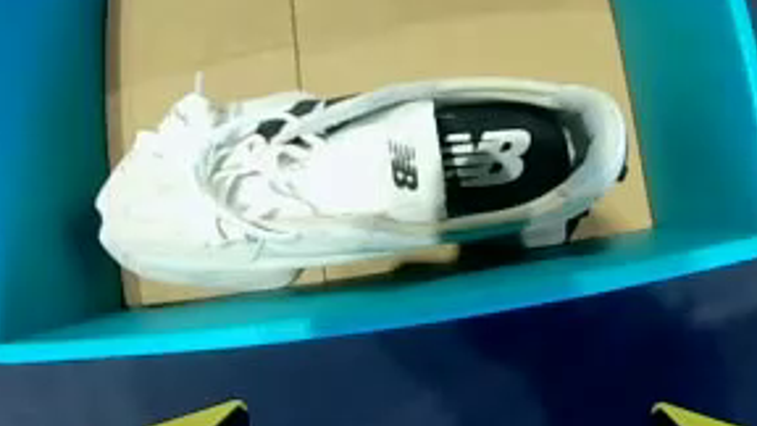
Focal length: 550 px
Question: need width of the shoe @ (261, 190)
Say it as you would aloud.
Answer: three inches

